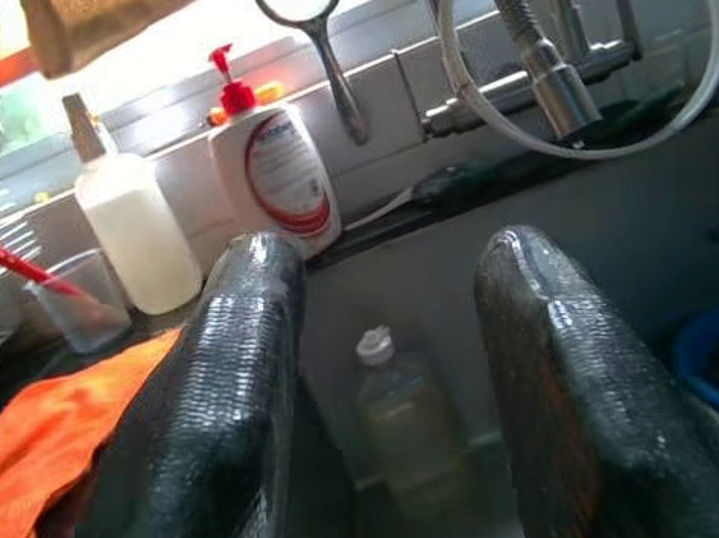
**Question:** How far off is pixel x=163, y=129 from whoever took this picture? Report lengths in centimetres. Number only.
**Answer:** 61.5

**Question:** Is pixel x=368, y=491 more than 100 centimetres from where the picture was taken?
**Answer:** No

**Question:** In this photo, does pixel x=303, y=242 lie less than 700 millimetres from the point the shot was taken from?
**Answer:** Yes

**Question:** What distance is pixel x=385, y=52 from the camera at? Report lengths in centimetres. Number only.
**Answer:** 59.3

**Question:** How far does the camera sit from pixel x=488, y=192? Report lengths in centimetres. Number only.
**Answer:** 50.2

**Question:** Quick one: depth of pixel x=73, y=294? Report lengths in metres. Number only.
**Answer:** 0.510

